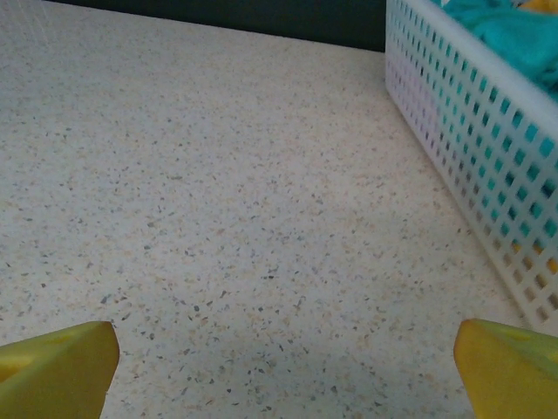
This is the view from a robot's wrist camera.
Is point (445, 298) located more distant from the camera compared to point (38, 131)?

nope

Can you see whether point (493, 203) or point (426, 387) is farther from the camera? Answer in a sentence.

Point (493, 203) is farther.

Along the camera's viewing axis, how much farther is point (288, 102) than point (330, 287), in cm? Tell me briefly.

Just about 13.1cm.

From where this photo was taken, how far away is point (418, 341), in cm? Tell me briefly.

Depth: 17.2cm.

